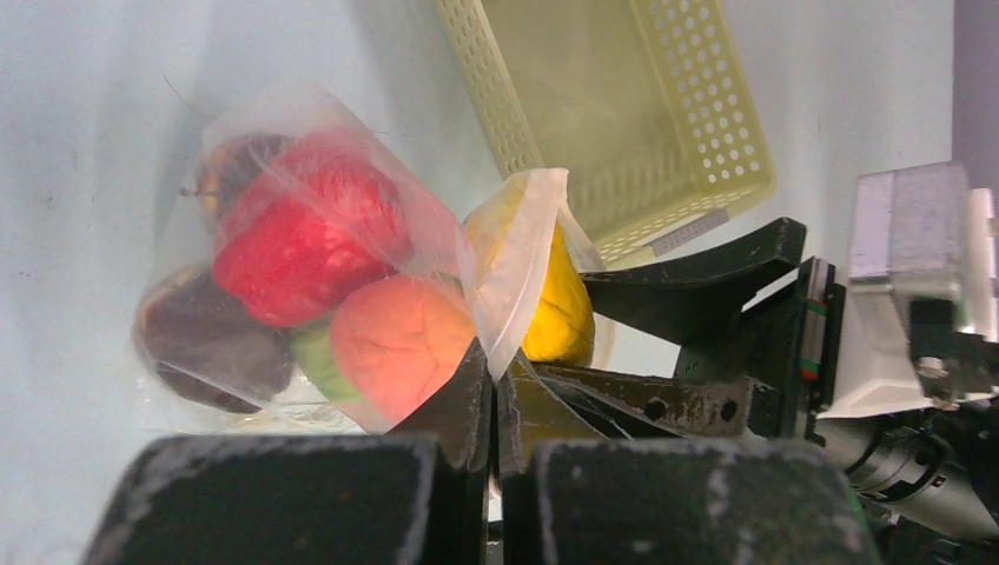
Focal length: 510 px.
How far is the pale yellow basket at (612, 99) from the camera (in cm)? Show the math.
True size ≈ 22.0 cm
Edges: (491, 147), (740, 66)
Size in the image = sqrt((740 - 491)^2 + (147 - 66)^2) = 262 px
Distance = focal length * true size / size in the image = 510 * 22.0 / 262 = 42.8 cm
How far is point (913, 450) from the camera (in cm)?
19.4
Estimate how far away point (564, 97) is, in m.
0.447
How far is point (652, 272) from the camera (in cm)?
23.8
